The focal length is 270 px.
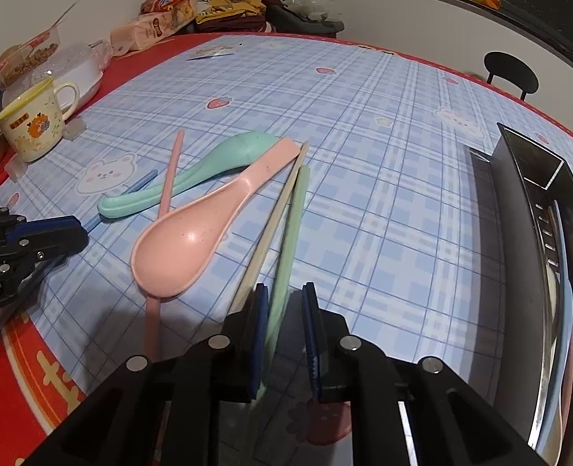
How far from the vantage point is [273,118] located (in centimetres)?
23.7

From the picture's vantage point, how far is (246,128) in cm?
22.8

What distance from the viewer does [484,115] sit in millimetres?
267

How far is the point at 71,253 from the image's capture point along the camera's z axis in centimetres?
14.2

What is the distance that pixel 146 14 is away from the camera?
505 mm

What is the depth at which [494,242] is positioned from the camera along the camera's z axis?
148 mm

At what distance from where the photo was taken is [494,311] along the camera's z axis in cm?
12.0

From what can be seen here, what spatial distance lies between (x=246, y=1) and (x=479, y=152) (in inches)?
36.61

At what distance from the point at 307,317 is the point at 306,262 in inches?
1.93

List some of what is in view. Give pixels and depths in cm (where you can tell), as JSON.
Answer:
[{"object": "mint spoon", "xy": [207, 172], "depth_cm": 17.8}, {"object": "steel utensil tray", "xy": [528, 211]}, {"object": "green chopstick", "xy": [293, 229], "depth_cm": 15.6}, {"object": "pink spoon", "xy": [194, 242], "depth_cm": 14.1}]

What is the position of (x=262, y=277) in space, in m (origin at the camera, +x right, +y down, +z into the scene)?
(-0.012, 0.023, 0.141)

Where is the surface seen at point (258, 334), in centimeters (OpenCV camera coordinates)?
(-1.0, 3.4, 8.7)

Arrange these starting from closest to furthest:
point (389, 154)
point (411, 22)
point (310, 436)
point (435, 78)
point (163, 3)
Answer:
point (310, 436)
point (389, 154)
point (435, 78)
point (163, 3)
point (411, 22)

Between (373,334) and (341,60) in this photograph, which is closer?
(373,334)

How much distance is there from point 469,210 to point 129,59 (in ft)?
2.322

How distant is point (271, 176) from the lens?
0.169 meters

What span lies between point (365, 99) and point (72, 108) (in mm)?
374

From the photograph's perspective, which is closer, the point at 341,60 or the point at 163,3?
the point at 341,60
